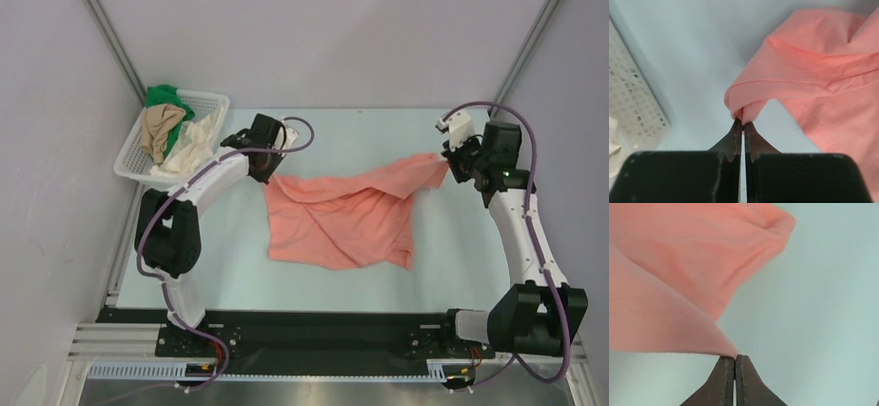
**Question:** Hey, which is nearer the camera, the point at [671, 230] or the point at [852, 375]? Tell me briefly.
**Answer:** The point at [671, 230] is in front.

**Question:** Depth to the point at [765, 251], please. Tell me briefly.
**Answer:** It's 40.3 cm away.

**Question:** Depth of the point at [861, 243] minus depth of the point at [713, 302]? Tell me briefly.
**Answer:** The point at [861, 243] sits 8.5 cm further back.

